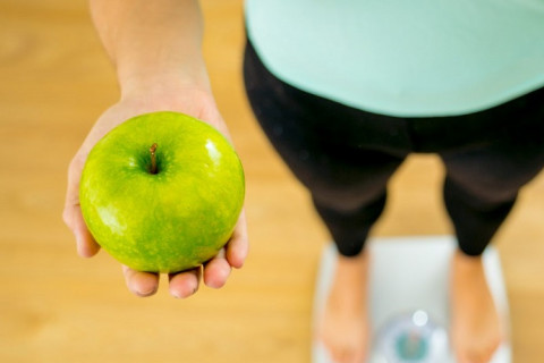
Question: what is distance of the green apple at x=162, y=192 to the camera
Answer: about 21.6 in

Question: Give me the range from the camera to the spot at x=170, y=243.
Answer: about 21.9 in

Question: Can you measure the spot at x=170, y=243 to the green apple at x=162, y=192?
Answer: about 1.0 in

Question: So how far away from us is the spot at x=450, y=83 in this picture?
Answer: about 22.1 in

